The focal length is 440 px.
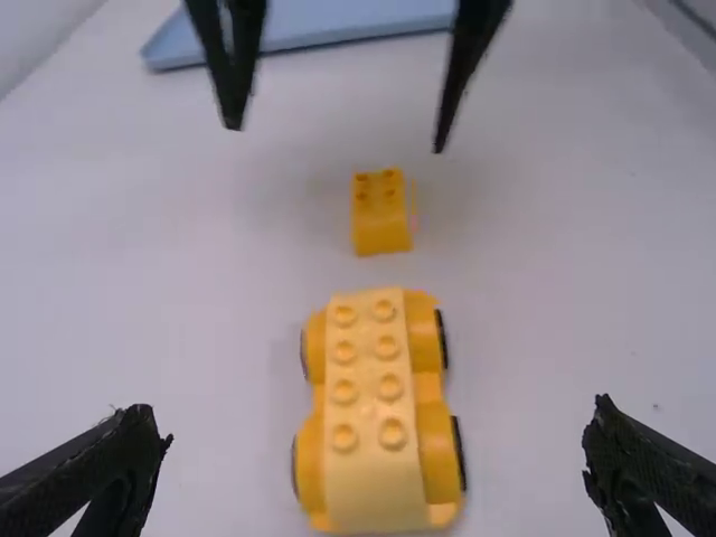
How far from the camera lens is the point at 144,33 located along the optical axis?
55.4 centimetres

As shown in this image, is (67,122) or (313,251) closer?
(313,251)

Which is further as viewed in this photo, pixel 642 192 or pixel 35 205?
pixel 35 205

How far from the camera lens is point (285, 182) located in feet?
0.993

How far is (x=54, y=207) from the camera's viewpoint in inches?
13.10

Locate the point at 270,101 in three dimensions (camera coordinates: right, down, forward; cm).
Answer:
(-8.6, -15.1, 38.2)

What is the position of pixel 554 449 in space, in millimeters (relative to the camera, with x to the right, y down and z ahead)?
(72, 68, 168)

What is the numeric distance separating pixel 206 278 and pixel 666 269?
9.64 inches

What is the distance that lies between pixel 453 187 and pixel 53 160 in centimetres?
35.1

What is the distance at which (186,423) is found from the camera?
7.90 inches

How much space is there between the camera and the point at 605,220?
235 mm

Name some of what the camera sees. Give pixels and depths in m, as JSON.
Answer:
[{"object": "yellow block", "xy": [382, 212], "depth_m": 0.238}]

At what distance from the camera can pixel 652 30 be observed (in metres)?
0.350

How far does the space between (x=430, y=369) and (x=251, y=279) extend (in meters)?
0.124

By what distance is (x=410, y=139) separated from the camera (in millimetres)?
311

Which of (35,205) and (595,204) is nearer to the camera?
(595,204)

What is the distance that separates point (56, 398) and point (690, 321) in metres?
0.306

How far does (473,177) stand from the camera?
275 mm
